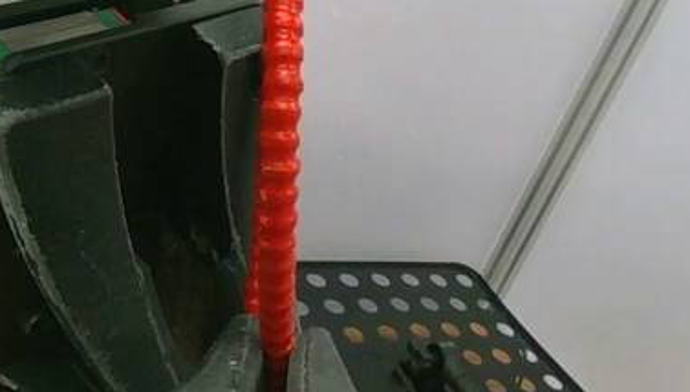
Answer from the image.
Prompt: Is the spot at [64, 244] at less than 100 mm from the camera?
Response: nope

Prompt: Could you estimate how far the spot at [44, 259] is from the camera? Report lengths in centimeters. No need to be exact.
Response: Close to 13 cm.

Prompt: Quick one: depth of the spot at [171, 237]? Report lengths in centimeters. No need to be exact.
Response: Roughly 18 cm.

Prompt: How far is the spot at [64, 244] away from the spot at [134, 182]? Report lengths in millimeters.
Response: It's about 32 mm.

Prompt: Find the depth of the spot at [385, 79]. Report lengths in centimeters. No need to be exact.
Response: Estimated at 83 cm.

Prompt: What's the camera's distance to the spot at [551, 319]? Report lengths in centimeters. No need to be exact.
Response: About 97 cm from the camera.

